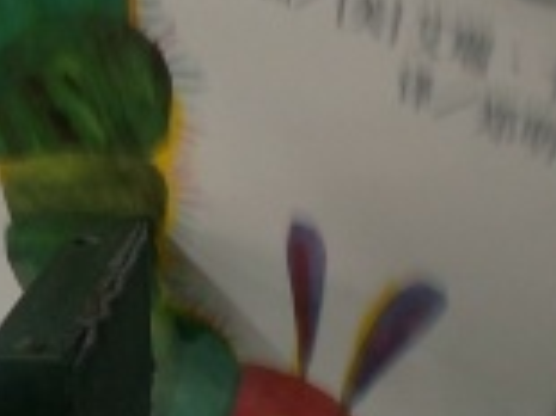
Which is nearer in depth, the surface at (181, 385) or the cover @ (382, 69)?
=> The cover @ (382, 69) sits closer.
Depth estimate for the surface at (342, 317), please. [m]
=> The surface at (342, 317) sits about 0.080 metres away.
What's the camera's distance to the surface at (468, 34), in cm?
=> Roughly 6.2 centimetres from the viewpoint.
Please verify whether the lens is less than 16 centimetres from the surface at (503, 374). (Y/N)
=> Y
